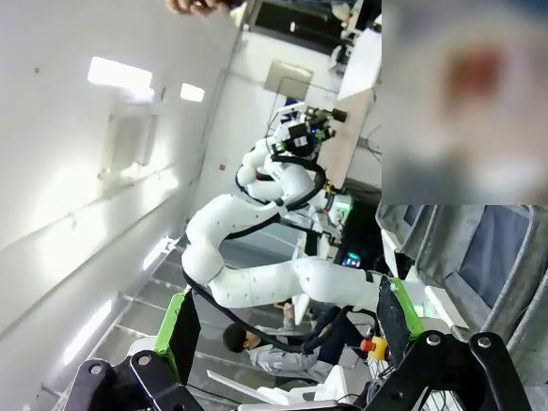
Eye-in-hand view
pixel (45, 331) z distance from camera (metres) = 2.05
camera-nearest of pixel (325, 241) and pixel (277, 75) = pixel (325, 241)
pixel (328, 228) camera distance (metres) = 2.07
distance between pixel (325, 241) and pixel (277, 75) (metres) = 3.30
